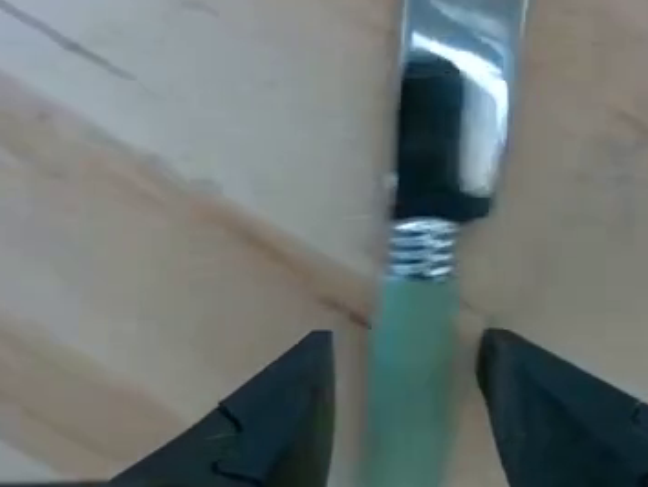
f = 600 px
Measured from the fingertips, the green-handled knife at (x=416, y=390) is 1.3 centimetres away.
